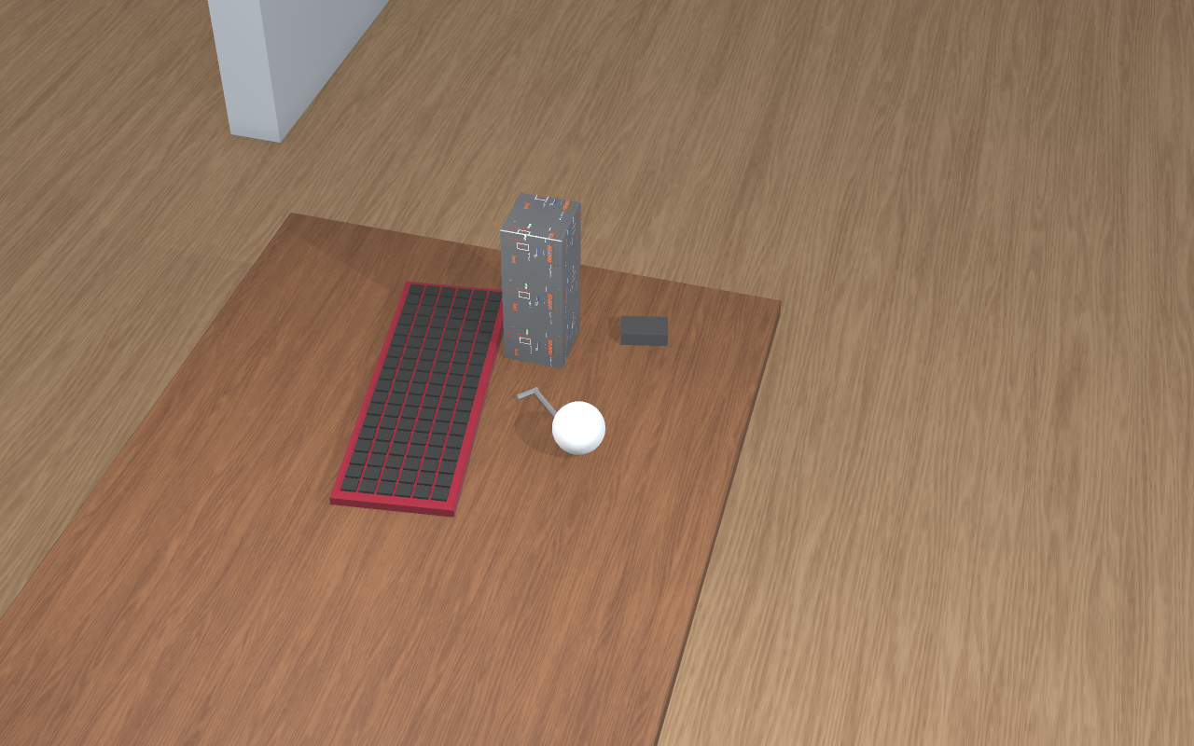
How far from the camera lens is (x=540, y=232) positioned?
1.63 m

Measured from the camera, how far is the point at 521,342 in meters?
1.73

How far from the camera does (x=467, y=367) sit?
171.9cm

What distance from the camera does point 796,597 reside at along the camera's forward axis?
2289mm

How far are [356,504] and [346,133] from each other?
1763mm

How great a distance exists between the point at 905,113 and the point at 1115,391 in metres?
0.90

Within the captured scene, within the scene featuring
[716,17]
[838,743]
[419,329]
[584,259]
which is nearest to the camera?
[419,329]

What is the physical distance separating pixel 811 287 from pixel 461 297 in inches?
46.15

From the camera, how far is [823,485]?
8.076 feet

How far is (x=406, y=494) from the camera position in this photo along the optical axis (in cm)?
156.9

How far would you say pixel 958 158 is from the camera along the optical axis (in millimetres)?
3159

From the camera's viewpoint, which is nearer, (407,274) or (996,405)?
(407,274)

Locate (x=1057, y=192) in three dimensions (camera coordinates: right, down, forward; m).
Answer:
(0.924, -0.362, 3.072)

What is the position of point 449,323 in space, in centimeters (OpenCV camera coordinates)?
(-17.1, -5.8, 177.1)

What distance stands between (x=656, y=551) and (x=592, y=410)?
17.1cm

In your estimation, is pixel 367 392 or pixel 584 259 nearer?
pixel 367 392

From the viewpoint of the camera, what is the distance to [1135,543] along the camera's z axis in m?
2.38
